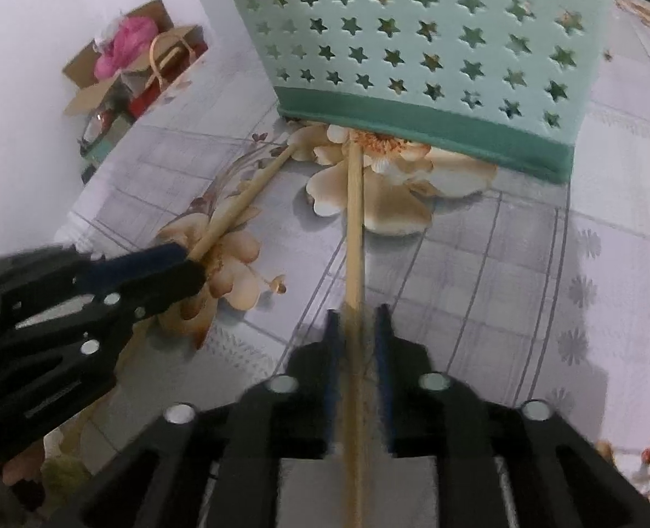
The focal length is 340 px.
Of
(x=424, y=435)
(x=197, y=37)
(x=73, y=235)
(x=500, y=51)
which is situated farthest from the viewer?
(x=197, y=37)

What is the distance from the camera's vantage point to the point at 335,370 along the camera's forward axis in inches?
3.61

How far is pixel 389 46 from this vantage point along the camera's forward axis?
126mm

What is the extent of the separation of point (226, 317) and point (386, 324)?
3.16 inches

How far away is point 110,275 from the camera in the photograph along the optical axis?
132mm

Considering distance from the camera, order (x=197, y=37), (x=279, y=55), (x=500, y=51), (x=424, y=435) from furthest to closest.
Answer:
(x=197, y=37), (x=279, y=55), (x=500, y=51), (x=424, y=435)

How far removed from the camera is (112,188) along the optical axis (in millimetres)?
235

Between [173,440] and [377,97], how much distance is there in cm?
16.9

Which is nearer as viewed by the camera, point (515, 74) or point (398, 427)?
point (398, 427)

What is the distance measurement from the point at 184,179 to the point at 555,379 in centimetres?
23.5

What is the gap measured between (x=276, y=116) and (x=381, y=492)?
8.72 inches

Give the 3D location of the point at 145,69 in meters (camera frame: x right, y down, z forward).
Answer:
(-0.575, -0.581, 0.811)

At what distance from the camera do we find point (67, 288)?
131 mm

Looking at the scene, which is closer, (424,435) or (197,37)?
(424,435)

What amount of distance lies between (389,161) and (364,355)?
0.325 ft

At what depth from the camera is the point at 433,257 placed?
0.138 meters

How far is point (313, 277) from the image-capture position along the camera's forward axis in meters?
0.150

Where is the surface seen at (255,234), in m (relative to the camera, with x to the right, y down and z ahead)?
(-0.036, -0.015, 0.170)

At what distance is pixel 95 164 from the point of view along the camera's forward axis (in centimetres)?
103.8

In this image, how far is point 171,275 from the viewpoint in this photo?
0.142 meters

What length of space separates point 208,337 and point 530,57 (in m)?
0.184

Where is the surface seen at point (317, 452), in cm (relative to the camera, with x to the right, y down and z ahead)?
(-0.3, 4.4, 7.0)

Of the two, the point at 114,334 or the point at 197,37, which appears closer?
the point at 114,334
